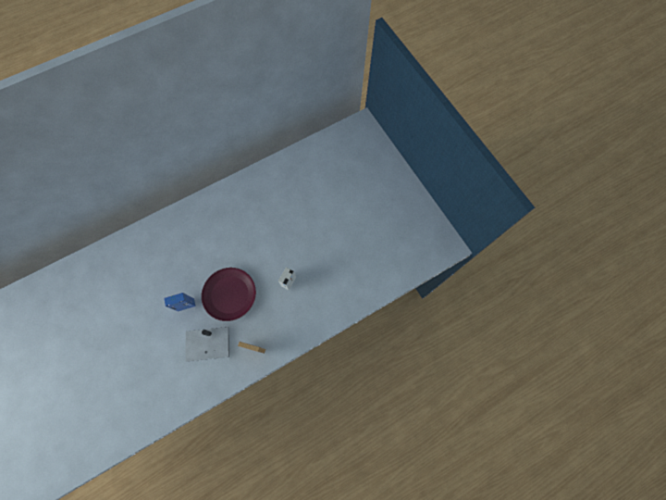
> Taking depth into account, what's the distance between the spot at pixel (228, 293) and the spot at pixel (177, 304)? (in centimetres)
14.4
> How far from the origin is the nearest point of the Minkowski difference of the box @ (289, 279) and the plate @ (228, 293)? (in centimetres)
7.1
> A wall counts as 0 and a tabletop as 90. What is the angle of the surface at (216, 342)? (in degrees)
90
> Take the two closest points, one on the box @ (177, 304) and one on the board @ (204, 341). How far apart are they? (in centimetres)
6.2
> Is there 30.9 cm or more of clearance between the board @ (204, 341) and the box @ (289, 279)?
No
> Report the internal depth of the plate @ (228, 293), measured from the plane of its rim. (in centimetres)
1.5
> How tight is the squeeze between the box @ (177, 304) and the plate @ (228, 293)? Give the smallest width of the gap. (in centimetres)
2.4
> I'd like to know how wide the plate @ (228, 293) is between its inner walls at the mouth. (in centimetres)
15.1
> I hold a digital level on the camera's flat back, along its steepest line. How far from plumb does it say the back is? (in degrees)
72
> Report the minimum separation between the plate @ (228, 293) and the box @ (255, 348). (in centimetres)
7.2
